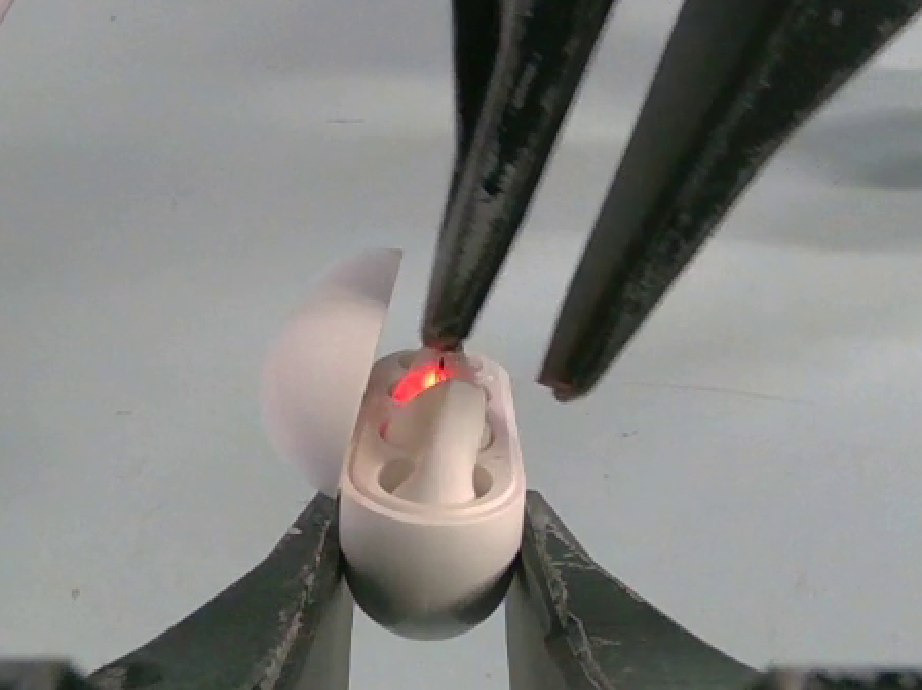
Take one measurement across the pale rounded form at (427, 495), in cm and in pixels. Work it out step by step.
True size ≈ 2.3 cm
Endpoints: (339, 488), (523, 503)
Size in the image = √((523 − 339)² + (503 − 488)²) = 185 px
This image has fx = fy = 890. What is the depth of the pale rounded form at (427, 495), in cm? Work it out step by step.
Depth = focal length × true size ÷ size in the image = 890 × 2.3 ÷ 185 = 11.1 cm
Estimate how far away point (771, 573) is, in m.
0.407
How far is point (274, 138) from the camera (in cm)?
59.3
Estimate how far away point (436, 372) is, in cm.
11.6
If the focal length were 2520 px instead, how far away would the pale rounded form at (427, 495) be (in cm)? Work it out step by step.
Depth = focal length × true size ÷ size in the image = 2520 × 2.3 ÷ 185 = 31.3 cm
